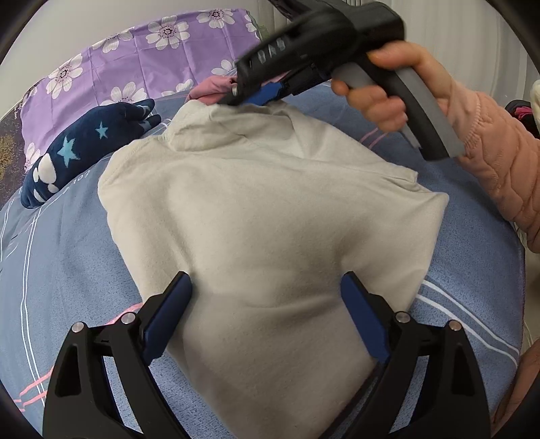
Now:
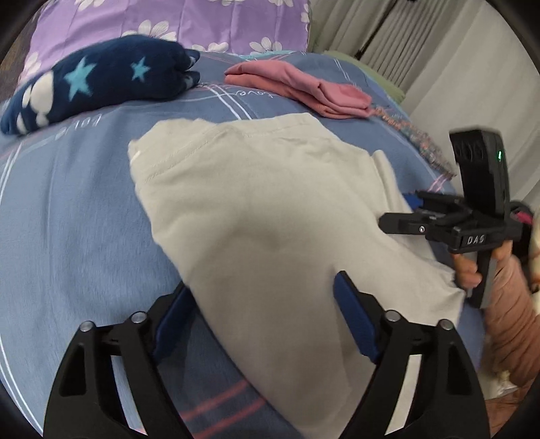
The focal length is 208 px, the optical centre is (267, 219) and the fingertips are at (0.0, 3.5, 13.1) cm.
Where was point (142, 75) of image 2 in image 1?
[104, 133]
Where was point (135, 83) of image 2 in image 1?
[104, 140]
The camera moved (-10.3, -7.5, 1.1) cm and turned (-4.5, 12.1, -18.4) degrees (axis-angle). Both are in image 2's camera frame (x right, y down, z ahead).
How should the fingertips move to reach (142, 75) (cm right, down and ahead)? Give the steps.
Same point in image 1: (104, 133)
Lens distortion: too large to triangulate
Depth: about 15.4 cm
Right of the camera: about -13.7 cm
Down from the camera: about -15.7 cm
From the fingertips = (right, down, depth) - fingertips = (-13.7, -15.7, 15.4) - (0.0, 3.5, 13.1) = (-13.7, -19.2, 2.3) cm
Is that point where the fingertips would close? no
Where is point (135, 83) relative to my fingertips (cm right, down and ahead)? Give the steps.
Same point in image 1: (104, 140)
Lens distortion: too large to triangulate
Depth: about 15.8 cm
Right of the camera: about -14.7 cm
Down from the camera: about -15.1 cm
From the fingertips = (right, down, depth) - fingertips = (-14.7, -15.1, 15.8) - (0.0, 3.5, 13.1) = (-14.7, -18.6, 2.7) cm
Is that point where the fingertips would close? no
